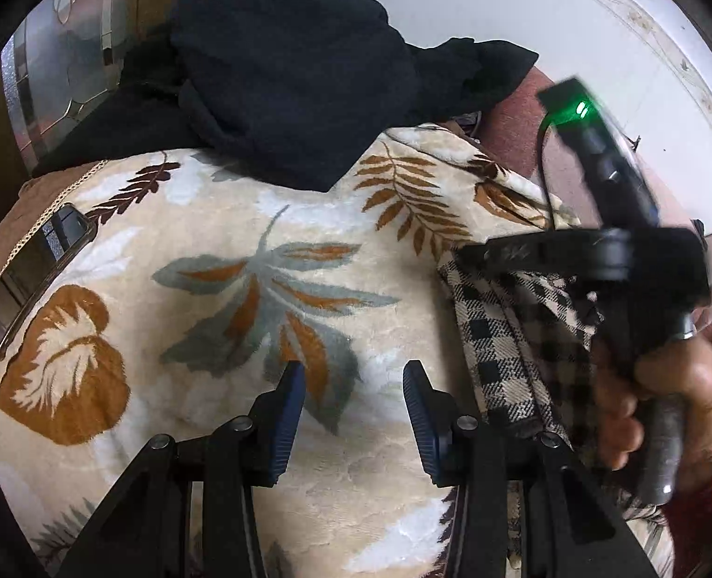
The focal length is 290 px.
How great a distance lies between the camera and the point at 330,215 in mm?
232

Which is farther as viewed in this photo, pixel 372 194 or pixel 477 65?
pixel 477 65

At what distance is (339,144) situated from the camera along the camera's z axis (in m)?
0.233

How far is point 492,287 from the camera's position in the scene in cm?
18.2

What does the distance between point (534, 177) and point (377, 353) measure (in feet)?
1.310

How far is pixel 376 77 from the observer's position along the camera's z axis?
22.0cm

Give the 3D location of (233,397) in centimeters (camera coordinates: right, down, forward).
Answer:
(-6.8, 6.0, 14.0)

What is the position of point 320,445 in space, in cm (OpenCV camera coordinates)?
(-1.9, 8.3, 13.5)

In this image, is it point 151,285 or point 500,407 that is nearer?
point 500,407

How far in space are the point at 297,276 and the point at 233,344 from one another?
6.3 cm

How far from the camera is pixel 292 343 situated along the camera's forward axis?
0.542ft

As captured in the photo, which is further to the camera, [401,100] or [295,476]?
[401,100]

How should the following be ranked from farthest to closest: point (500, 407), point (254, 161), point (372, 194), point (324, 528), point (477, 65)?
point (477, 65)
point (372, 194)
point (254, 161)
point (500, 407)
point (324, 528)

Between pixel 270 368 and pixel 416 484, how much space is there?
0.349ft

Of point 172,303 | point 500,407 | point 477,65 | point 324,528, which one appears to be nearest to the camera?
point 324,528

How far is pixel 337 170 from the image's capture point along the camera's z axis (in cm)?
24.9

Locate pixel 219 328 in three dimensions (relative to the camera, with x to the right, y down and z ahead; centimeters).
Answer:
(-8.3, 2.4, 15.9)

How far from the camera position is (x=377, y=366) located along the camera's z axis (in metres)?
0.172

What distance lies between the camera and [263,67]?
180 millimetres

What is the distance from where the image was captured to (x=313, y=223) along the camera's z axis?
0.733 feet

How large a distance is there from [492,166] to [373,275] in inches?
8.98

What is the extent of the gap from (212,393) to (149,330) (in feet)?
0.197

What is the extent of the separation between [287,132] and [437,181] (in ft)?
0.579
